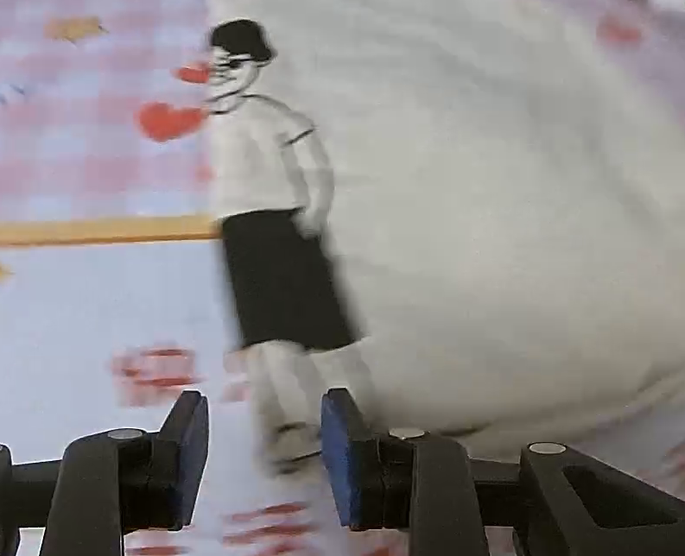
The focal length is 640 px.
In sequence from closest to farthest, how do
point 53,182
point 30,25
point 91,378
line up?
point 91,378
point 53,182
point 30,25

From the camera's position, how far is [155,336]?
220 mm

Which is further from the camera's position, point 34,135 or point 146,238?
point 34,135

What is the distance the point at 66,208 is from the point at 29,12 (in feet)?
0.703

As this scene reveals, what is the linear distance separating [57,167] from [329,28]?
0.155m

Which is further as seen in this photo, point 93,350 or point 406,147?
point 406,147

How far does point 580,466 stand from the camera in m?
0.093

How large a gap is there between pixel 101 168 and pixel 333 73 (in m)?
0.117

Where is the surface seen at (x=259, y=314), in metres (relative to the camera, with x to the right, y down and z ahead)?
(-0.027, 0.012, 0.207)

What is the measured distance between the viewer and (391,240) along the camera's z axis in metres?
0.236

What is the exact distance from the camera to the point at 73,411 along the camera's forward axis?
0.643 ft

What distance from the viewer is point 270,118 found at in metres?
0.275

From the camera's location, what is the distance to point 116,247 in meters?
0.245

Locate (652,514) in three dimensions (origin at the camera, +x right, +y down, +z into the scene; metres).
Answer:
(0.043, 0.032, 0.078)

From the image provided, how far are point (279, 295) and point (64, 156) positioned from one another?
5.55 inches

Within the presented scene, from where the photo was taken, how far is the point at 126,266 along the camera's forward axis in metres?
0.239

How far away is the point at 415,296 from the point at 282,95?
0.392ft

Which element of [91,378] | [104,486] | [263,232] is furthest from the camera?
[263,232]

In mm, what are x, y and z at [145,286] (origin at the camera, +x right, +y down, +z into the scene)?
(-73, 3, 234)

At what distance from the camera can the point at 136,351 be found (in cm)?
21.5

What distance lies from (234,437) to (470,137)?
6.35 inches

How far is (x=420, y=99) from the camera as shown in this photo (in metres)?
0.289

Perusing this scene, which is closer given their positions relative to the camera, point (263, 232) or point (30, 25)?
point (263, 232)
